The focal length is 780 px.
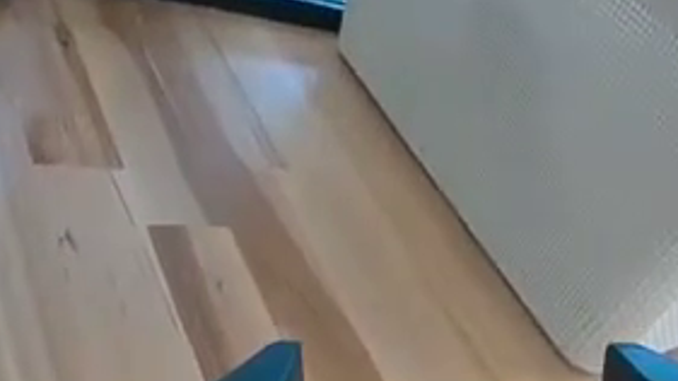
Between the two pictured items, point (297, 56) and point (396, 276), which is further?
point (297, 56)

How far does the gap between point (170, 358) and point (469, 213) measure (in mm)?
233

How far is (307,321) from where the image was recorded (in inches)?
15.02

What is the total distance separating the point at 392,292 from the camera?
0.426m

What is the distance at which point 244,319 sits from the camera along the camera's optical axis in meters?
0.366

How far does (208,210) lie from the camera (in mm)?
416

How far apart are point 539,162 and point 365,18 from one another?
0.653ft

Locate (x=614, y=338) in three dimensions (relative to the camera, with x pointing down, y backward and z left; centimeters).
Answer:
(8.1, -41.2, -15.0)

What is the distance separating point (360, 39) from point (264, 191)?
183 mm

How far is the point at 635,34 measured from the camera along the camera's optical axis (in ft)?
1.167

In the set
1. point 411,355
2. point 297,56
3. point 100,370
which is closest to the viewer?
point 100,370

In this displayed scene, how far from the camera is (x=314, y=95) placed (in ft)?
1.828

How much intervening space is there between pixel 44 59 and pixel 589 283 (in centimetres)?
33.0

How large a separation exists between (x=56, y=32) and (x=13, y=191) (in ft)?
0.497

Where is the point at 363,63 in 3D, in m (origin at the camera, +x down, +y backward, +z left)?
(-0.093, -0.584, -0.019)

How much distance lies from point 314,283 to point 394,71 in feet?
0.655

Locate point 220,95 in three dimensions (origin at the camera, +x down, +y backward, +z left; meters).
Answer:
(-0.060, -0.508, 0.074)

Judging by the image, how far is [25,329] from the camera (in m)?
0.315

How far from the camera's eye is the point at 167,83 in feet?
1.621

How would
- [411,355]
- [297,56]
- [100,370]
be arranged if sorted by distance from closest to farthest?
[100,370], [411,355], [297,56]

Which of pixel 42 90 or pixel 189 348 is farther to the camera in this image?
pixel 42 90

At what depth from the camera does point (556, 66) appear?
40.6 cm
